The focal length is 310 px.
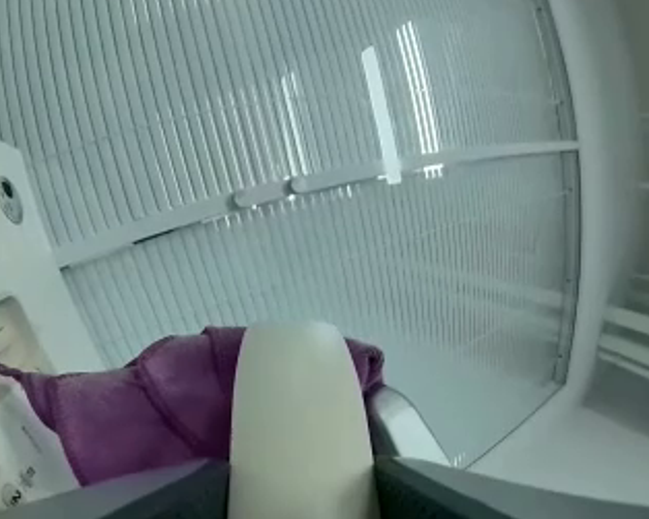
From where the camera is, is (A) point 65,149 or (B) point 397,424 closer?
(B) point 397,424

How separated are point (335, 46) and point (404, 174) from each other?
308mm

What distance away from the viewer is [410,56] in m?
0.681

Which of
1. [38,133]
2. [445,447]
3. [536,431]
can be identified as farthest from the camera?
[536,431]

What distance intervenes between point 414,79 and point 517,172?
0.473 meters

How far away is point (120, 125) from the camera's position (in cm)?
44.7

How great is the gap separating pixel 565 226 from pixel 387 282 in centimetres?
93.1

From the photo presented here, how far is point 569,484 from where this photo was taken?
1.031 metres

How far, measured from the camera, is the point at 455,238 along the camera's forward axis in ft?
2.637

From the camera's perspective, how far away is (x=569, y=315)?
1.189 meters

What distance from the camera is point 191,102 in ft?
1.616

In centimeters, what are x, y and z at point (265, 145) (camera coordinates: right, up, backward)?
(-10.5, 20.9, -55.7)

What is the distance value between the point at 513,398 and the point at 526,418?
22.4 cm

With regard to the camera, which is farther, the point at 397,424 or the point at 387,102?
the point at 387,102

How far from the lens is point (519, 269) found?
0.969 meters

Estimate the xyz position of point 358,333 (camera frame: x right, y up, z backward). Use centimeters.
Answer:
(7.9, -16.8, -69.3)

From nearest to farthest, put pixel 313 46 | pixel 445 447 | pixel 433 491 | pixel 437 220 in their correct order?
pixel 433 491 < pixel 313 46 < pixel 437 220 < pixel 445 447

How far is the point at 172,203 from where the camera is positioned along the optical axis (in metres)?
0.494

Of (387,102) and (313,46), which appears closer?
(313,46)

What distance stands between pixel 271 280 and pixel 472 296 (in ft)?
1.964

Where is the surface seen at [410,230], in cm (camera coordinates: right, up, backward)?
(20.1, 7.0, -72.9)

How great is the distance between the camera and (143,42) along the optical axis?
444mm

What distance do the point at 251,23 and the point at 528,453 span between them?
6.233 feet
